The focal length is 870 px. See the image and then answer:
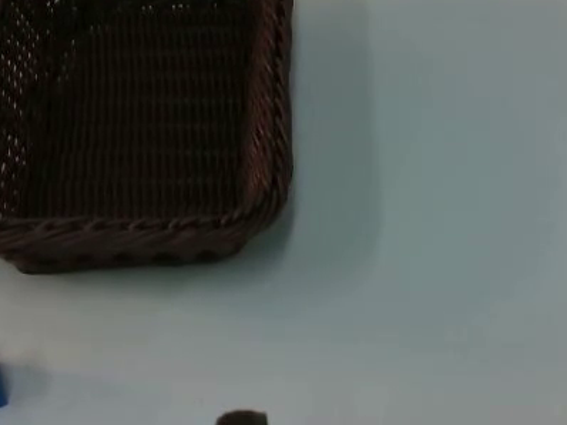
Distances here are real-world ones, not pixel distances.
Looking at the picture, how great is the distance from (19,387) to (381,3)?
1.242 feet

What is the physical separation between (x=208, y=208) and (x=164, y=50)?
0.513 feet

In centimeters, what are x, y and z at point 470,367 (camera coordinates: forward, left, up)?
(43.7, -9.5, -7.9)

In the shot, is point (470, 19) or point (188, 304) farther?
point (470, 19)

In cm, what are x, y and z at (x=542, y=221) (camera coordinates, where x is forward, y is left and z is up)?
(49.9, -14.9, -0.5)

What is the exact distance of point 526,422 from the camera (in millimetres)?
415

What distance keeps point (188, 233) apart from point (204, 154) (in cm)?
11.7

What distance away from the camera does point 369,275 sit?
1.574ft

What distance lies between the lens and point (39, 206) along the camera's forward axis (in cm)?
51.8

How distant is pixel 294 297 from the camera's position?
0.472 metres

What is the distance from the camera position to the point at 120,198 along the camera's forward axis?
20.35 inches

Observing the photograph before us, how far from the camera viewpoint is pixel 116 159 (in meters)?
0.540

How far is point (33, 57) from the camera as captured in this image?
1.895 ft

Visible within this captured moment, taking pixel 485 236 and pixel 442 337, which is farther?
pixel 485 236

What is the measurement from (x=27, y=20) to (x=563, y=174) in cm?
35.4

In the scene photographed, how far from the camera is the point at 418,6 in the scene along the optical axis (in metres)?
0.643

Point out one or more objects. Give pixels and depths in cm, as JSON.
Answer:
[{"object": "basket", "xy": [272, 53], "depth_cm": 51.3}]

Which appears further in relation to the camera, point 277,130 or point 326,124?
point 326,124
